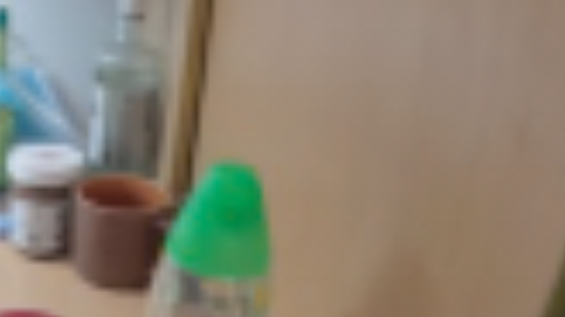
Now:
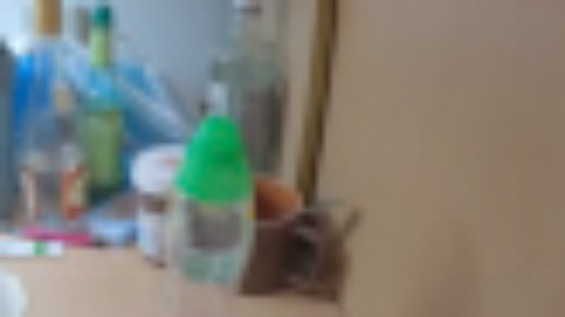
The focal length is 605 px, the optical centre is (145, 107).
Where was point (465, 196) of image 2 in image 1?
[299, 167]
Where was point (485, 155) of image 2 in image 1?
[315, 120]
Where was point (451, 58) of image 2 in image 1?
[289, 35]
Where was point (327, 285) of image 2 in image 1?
hidden
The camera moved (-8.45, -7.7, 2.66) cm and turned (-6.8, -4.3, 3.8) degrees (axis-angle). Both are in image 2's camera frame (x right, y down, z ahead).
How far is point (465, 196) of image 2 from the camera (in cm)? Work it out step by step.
Same point in image 1: (299, 167)
Lens distortion: too large to triangulate
Depth by eye ≈ 37.7 cm
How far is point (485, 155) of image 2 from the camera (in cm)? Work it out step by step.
Same point in image 1: (315, 120)
Lens distortion: too large to triangulate
Depth by eye ≈ 35.5 cm
